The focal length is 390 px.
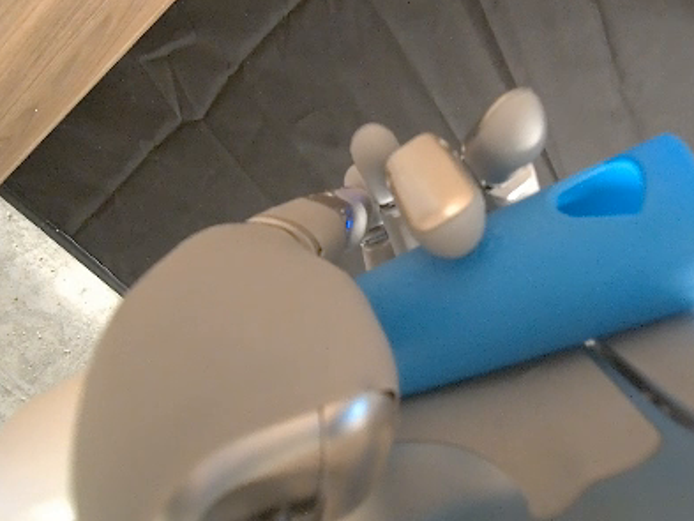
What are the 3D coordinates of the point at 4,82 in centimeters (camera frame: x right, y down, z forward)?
(-31.7, -15.4, 42.9)

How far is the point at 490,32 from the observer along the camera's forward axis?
16.78 inches

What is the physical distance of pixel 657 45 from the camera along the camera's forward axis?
0.384 meters

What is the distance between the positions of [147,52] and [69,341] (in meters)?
0.494

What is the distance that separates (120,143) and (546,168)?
0.612 m

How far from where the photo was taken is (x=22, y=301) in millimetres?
748

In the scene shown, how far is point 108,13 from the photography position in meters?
0.434

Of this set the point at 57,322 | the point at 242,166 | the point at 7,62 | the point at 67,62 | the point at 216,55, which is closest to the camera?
the point at 7,62

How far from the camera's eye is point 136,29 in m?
0.502

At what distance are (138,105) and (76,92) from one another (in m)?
0.067

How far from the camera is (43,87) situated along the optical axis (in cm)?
48.9

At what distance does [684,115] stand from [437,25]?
0.303m

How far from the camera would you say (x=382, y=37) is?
46.3cm

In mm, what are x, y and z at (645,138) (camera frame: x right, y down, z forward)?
(362, -136, 429)

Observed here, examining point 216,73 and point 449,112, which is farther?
point 216,73

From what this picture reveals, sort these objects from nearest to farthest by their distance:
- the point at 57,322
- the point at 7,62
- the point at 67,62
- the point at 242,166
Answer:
the point at 7,62
the point at 67,62
the point at 242,166
the point at 57,322

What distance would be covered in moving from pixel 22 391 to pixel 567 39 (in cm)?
90.5

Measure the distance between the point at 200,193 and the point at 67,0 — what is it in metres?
0.299

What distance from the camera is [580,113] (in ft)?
1.440

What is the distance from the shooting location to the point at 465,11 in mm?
424

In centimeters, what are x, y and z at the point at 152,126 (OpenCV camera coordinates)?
(-26.9, -17.5, 61.4)

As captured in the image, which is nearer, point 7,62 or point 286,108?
point 7,62

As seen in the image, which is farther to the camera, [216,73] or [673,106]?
[216,73]
